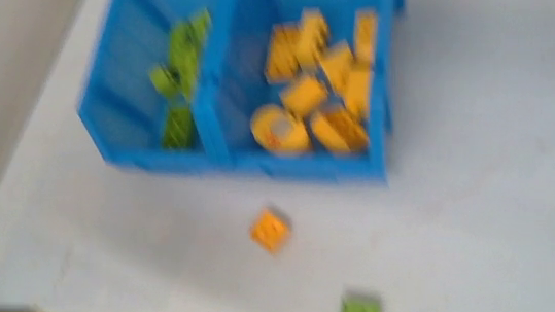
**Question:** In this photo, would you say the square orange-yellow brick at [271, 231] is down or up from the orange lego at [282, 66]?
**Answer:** Down.

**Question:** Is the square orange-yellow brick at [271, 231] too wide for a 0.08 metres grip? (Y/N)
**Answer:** N.

